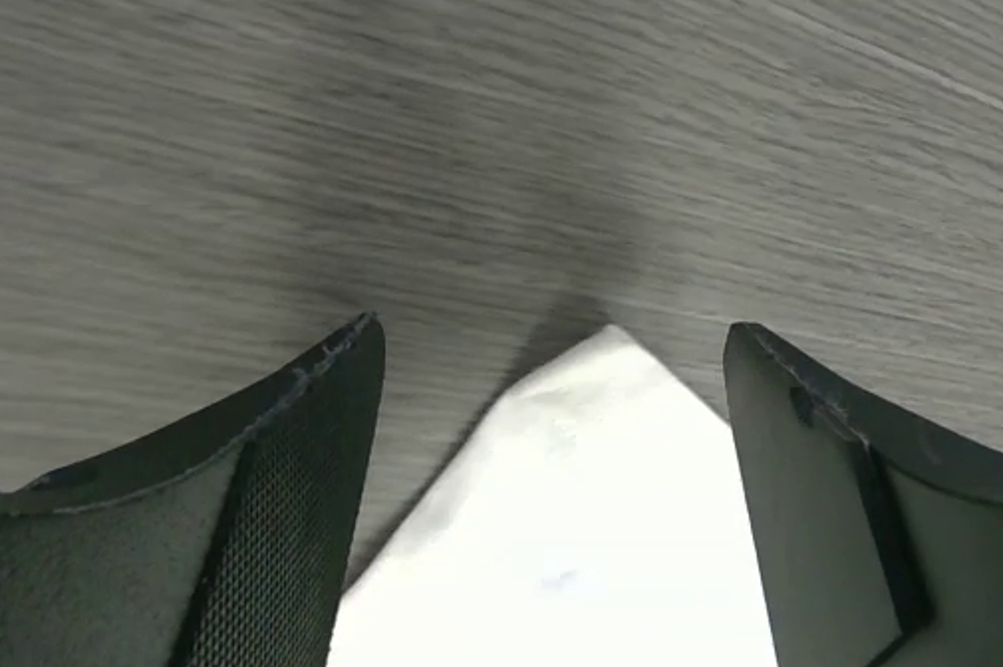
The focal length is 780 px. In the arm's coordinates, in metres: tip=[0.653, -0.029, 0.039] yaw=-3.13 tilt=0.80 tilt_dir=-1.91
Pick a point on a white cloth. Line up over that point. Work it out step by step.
White cloth: at (573, 564)
Going straight down, the gripper lands at: (532, 306)
Gap right in the picture ≈ 0.010 m
Gap up in the picture ≈ -0.063 m
Picture right, in the arm's axes = (cos(yaw), sin(yaw)) = (cos(-3.13), sin(-3.13)) = (-1.000, -0.012)
Picture up, in the arm's axes = (-sin(yaw), cos(yaw)) = (0.012, -1.000)
Move = gap right × picture right + gap up × picture up = 0.010 × (-1.000, -0.012) + (-0.063) × (0.012, -1.000) = (-0.011, 0.063) m
Target = tip + move = (0.653, -0.029) + (-0.011, 0.063) = (0.642, 0.034) m
Length of the move = √((-0.011)² + 0.063²) = 0.064 m
Lined up to begin with (within 0.02 m)? 0.064 ≥ 0.02, so no
